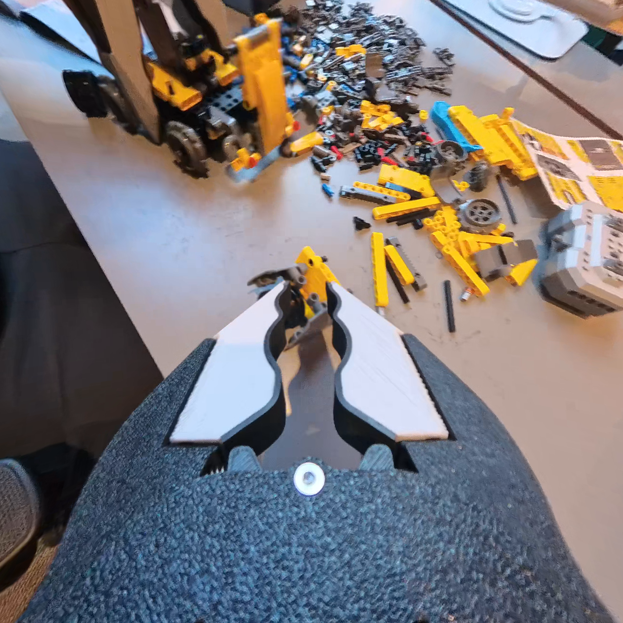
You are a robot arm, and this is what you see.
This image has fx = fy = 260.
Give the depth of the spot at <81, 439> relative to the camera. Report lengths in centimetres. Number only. 26
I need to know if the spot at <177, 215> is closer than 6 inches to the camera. no
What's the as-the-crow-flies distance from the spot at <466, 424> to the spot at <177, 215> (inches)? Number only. 10
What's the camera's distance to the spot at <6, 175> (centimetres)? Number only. 34
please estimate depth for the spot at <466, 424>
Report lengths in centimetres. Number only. 7
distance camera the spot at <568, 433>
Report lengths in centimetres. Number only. 20
